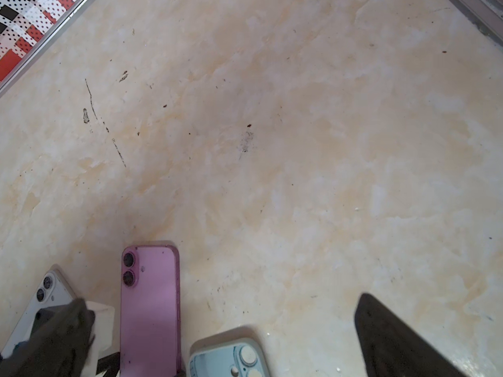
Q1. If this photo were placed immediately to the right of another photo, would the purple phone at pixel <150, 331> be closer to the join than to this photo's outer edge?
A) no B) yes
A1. B

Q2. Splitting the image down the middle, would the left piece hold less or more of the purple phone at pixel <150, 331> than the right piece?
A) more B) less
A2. A

